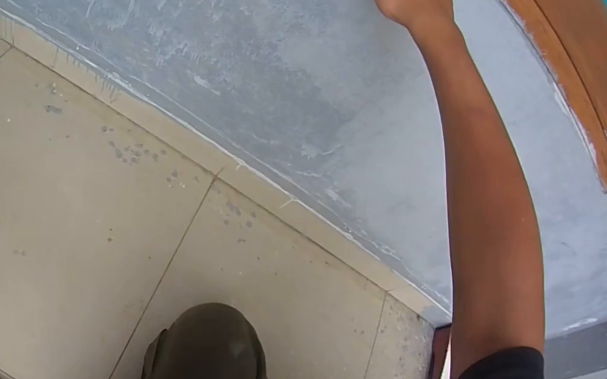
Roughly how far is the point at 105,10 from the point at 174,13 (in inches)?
5.89

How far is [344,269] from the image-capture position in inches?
38.36

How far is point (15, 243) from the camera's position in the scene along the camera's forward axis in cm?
51.9

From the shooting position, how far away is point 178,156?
2.621 ft

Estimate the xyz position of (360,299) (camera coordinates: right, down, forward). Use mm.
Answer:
(164, 295, 979)

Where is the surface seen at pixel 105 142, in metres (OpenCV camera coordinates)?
(-0.415, -0.103, 0.707)

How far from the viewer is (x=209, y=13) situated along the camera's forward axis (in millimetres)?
541

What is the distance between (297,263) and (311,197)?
170 mm

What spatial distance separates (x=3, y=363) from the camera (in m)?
0.42

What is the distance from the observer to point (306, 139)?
71.2 centimetres

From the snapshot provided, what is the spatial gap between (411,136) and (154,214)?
524 millimetres

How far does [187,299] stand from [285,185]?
0.33 metres

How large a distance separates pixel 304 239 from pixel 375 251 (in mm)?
188

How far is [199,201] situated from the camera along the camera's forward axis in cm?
78.9

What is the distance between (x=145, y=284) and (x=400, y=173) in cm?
54.0

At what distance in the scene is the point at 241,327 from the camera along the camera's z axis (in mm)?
575

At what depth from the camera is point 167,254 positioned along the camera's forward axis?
2.302 ft

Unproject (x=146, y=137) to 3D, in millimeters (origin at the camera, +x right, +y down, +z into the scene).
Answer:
(-346, -120, 774)
